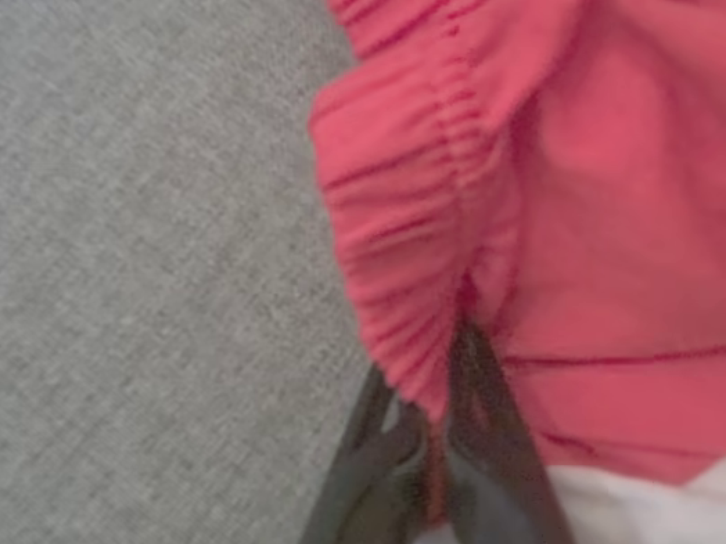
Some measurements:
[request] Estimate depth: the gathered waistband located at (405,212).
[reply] 78 mm.
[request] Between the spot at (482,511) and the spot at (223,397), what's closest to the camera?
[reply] The spot at (482,511).
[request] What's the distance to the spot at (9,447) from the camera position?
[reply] 104 mm.
